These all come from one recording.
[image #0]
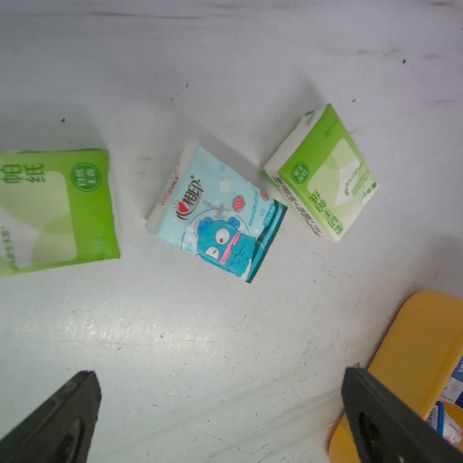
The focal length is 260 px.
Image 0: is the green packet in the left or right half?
Left
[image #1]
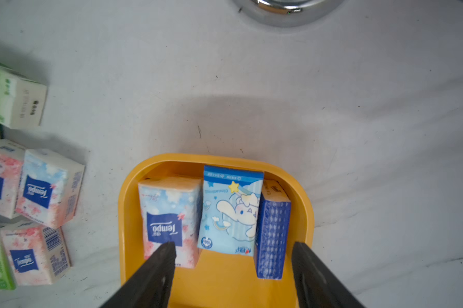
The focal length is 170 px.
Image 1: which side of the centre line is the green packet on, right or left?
Left
